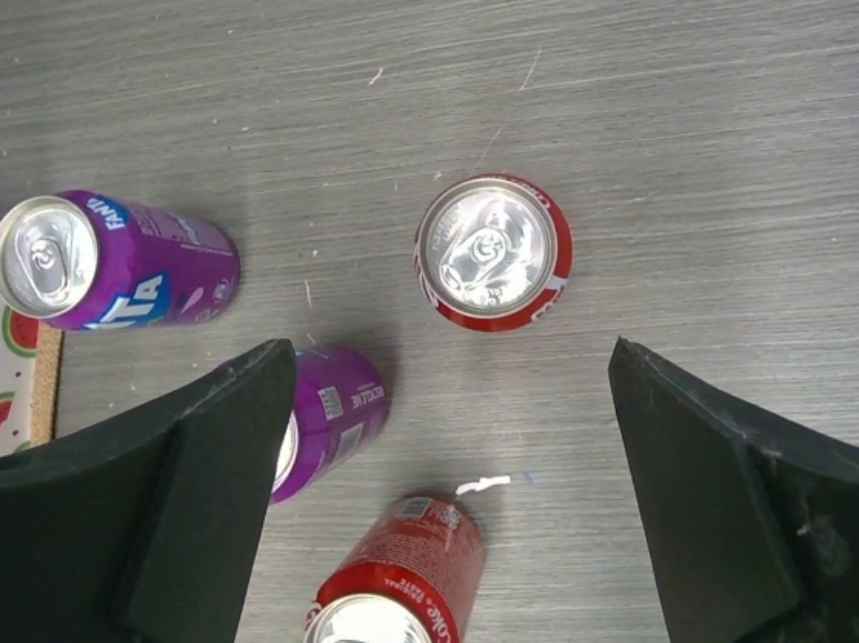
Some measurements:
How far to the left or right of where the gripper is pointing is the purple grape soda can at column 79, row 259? My estimate is 6.4 inches left.
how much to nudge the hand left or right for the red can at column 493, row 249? Roughly 0.6 inches right.
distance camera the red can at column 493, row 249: Looks like 9.1 inches.
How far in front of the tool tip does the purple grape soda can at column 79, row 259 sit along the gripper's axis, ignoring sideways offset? Close to 3.6 inches.
